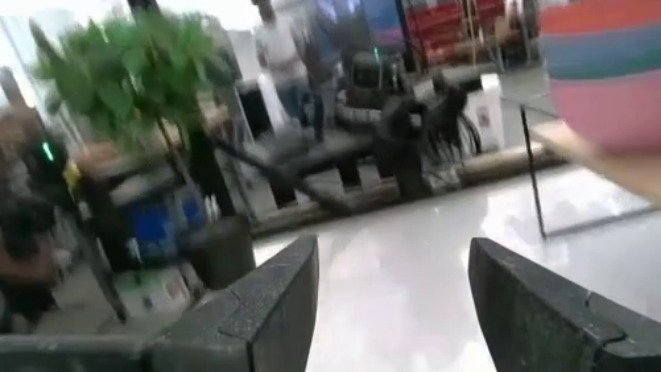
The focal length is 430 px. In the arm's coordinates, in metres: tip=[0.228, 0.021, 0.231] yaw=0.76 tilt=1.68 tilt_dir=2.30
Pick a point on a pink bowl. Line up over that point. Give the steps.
Pink bowl: pixel (655, 111)
Where the gripper would land: below the image
Gap right in the image ≈ 0.229 m
Gap up in the image ≈ 0.243 m
Image right, in the arm's axes = (cos(yaw), sin(yaw)) = (cos(0.76), sin(0.76)) = (0.725, 0.689)
Image up, in the arm's axes = (-sin(yaw), cos(yaw)) = (-0.689, 0.725)
Move = gap right * image right + gap up * image up = 0.229 * (0.725, 0.689) + 0.243 * (-0.689, 0.725) = (-0.001, 0.334) m
Target = tip + move = (0.228, 0.021) + (-0.001, 0.334) = (0.227, 0.355) m
Distance to move = sqrt((-0.001)^2 + 0.334^2) = 0.334 m
Lined up already (within 0.02 m)? 0.334 >= 0.02, so no
